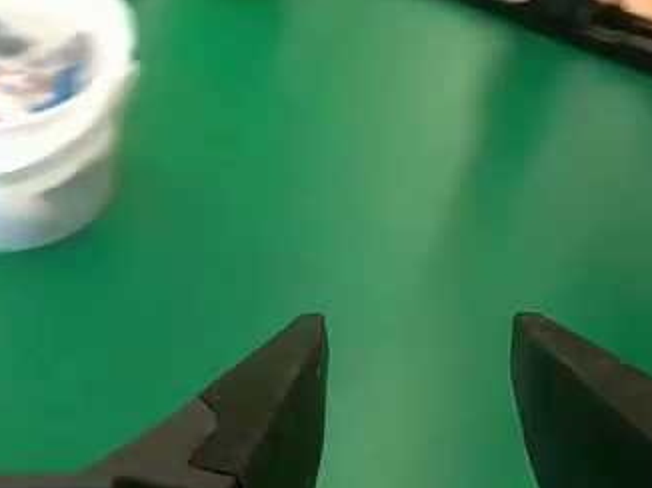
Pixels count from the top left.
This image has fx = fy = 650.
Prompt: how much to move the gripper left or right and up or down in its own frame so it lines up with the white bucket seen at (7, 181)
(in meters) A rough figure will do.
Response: left by 0.19 meters, down by 0.03 meters

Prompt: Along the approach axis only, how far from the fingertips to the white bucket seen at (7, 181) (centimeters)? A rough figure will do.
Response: 21 centimeters

